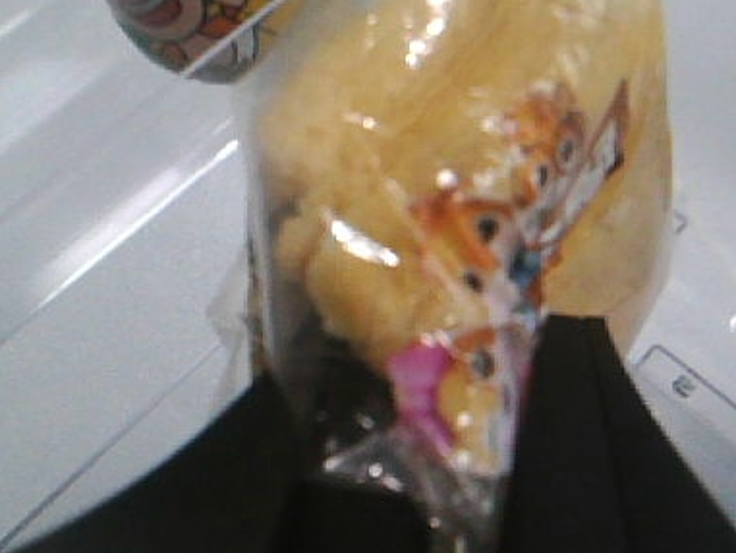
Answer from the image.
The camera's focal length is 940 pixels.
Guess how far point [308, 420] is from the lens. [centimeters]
About 9.4 centimeters.
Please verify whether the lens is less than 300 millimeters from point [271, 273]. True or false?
True.
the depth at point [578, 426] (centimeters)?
About 9.3 centimeters.
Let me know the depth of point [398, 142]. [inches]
About 4.3 inches.
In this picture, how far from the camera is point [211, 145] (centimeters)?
About 46.9 centimeters.
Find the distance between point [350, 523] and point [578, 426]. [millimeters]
About 24 millimeters.
